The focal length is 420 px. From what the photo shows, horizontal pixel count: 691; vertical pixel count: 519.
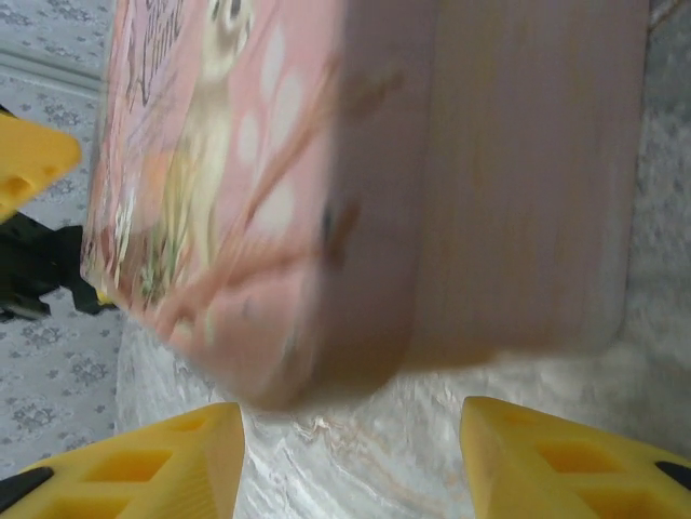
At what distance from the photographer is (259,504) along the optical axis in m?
0.23

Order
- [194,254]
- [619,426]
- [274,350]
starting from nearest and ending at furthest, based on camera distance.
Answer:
[274,350] < [194,254] < [619,426]

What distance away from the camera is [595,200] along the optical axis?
3.32 inches

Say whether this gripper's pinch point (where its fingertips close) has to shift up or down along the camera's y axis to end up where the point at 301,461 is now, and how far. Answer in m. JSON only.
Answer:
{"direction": "down", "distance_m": 0.059}

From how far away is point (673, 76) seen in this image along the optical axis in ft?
0.30

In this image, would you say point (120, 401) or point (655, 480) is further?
point (120, 401)

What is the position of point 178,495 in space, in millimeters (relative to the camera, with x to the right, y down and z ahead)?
(-25, 35, 62)

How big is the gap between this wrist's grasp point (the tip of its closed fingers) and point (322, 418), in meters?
0.10

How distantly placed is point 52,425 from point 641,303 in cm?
75.0

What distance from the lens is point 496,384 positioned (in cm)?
11.9

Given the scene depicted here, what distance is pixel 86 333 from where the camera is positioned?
0.65 m

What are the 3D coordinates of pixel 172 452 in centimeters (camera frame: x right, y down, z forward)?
(-2.9, 3.2, 7.0)

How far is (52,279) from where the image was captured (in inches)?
10.51

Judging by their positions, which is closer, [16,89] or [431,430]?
[431,430]

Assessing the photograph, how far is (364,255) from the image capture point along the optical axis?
0.05m

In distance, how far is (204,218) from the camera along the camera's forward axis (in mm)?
71

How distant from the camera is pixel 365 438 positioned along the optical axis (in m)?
0.16

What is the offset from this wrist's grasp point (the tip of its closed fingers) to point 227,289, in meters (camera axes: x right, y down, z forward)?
(-0.019, -0.031, -0.032)

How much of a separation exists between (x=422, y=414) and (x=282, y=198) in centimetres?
11.2

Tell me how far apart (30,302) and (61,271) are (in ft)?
0.10

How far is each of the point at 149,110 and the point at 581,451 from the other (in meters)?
0.13

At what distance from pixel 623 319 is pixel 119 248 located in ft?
0.49

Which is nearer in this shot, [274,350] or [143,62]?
[274,350]

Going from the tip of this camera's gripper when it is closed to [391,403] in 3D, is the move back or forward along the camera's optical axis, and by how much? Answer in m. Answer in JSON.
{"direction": "forward", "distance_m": 0.059}

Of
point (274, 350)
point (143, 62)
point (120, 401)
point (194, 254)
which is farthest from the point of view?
point (120, 401)

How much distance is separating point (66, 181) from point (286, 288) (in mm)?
772

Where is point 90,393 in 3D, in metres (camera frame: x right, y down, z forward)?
(-0.394, 0.204, 0.640)
